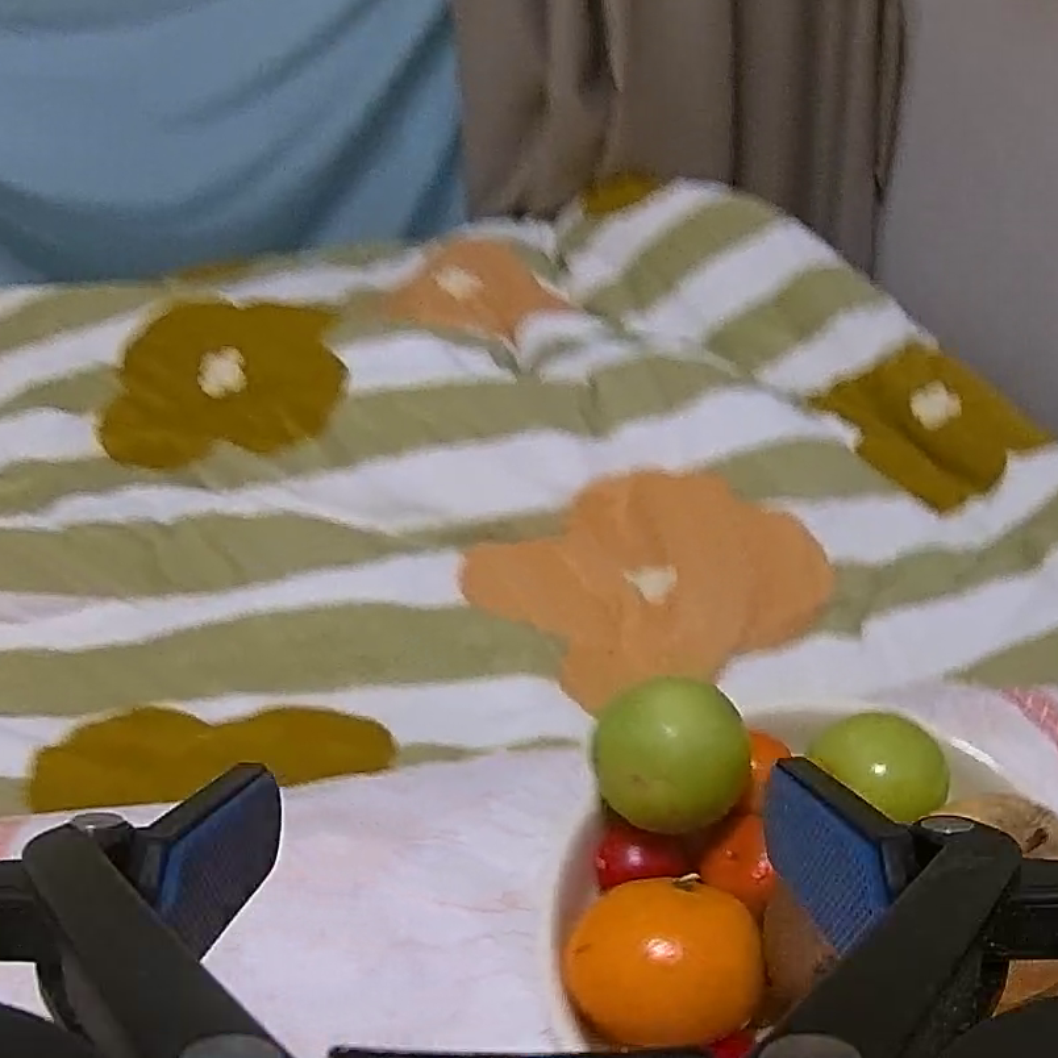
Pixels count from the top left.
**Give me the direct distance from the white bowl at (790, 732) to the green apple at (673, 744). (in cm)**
approx 8 cm

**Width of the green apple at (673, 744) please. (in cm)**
5 cm wide.

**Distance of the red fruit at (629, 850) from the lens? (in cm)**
It's 32 cm away.

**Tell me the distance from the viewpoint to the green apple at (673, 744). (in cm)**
It's roughly 30 cm from the lens.

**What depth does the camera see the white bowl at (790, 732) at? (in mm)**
Its depth is about 359 mm.

